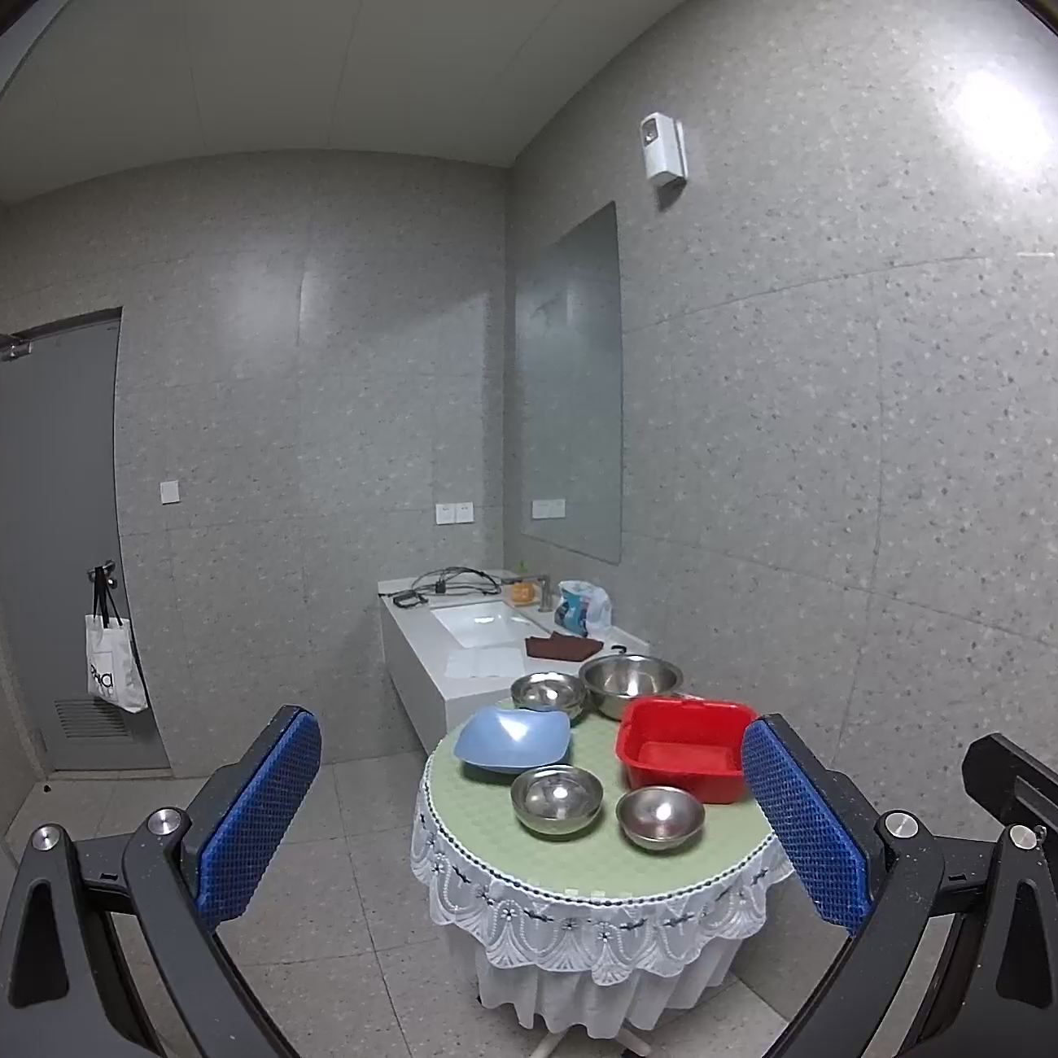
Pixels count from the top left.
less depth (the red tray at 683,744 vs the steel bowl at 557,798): steel bowl
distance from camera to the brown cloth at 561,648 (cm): 145.8
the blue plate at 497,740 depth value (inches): 30.9
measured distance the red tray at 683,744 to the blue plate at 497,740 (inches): 12.7
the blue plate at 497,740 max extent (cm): 17.7
